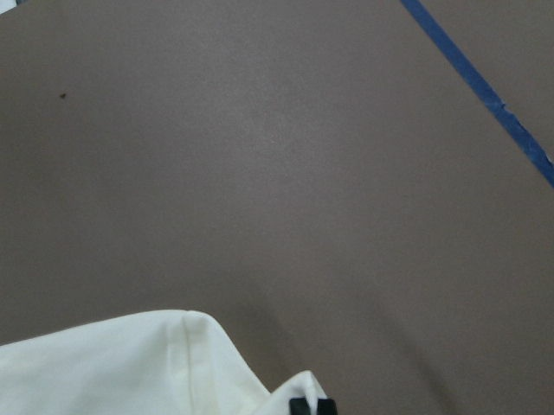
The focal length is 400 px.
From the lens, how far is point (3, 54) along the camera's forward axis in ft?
0.844

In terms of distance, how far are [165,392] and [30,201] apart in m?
0.133

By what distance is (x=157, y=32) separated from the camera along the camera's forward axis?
0.844ft

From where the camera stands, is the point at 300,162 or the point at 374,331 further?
the point at 300,162

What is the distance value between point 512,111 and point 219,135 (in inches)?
6.78

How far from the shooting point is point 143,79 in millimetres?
248

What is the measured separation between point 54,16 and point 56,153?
0.099m

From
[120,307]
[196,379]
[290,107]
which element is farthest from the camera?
[290,107]

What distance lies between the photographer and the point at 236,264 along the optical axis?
8.50 inches

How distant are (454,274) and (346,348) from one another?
6.9cm

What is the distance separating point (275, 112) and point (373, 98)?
59 mm

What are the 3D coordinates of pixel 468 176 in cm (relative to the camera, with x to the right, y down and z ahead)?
(10.7, -1.6, 22.4)

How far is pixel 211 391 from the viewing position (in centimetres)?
18.8

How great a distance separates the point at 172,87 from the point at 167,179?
6.0cm

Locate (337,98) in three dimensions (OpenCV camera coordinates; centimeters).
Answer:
(3.5, -6.4, 24.0)

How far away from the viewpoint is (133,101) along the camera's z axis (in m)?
0.245

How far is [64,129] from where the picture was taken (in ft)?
0.792

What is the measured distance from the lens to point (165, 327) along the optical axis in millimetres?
203

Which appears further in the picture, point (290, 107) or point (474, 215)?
point (290, 107)

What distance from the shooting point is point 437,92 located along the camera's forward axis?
0.782ft

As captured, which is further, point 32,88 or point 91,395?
point 32,88

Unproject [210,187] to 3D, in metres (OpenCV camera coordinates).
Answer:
(-0.038, -0.011, 0.228)

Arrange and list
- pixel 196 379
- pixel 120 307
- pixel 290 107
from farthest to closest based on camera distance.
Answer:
pixel 290 107, pixel 120 307, pixel 196 379
